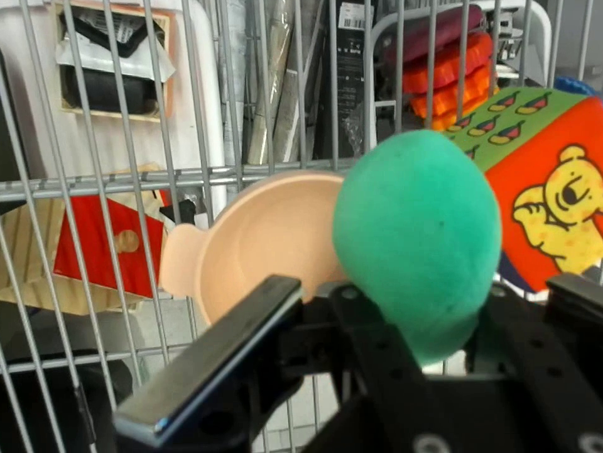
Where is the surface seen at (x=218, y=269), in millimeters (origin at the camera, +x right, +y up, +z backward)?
(-45, -24, -255)

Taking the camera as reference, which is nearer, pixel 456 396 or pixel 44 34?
pixel 456 396

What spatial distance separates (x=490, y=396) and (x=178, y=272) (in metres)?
0.185

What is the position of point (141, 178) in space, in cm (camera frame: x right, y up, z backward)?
(-10.2, 3.0, -30.2)

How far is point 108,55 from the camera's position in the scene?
579mm

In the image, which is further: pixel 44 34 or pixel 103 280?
pixel 44 34

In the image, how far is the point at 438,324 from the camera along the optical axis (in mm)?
133

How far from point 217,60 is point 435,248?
67.4cm

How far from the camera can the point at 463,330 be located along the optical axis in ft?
0.437

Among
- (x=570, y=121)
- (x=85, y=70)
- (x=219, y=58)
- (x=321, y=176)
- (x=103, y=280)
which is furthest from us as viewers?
(x=219, y=58)

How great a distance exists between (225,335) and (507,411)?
0.064 m

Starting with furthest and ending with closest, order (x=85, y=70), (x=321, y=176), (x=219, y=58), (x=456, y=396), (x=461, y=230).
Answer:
(x=219, y=58)
(x=85, y=70)
(x=321, y=176)
(x=461, y=230)
(x=456, y=396)

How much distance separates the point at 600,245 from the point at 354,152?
545 millimetres

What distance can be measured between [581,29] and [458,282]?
2.585 feet

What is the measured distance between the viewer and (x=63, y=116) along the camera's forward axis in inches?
25.13

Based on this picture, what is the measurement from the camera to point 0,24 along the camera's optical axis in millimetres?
600

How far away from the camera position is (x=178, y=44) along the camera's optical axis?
61.0cm

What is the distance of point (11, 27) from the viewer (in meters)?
0.602

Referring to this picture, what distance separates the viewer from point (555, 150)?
0.704 ft

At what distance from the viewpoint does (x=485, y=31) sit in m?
0.676

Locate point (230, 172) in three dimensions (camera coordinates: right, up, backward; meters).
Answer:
(-0.047, 0.036, -0.311)

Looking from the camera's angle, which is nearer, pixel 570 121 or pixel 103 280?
pixel 570 121

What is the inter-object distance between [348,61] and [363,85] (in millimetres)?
44
